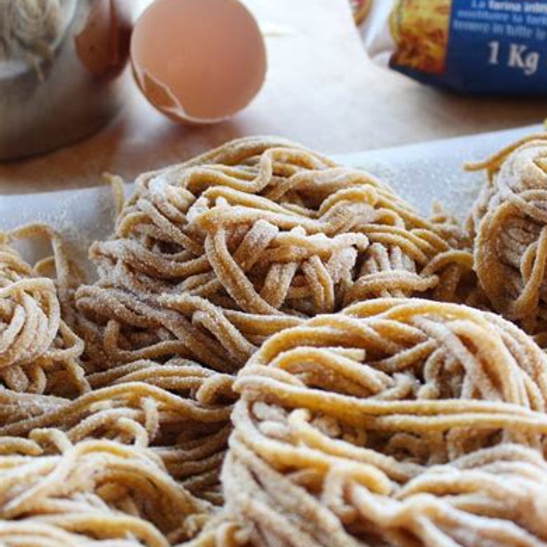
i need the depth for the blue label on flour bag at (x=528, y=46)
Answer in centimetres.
Around 54.4 centimetres.
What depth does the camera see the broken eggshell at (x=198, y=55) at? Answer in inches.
The camera is 20.8 inches from the broken eggshell at (x=198, y=55).
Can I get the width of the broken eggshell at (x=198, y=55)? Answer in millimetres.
Somewhere near 43 millimetres.
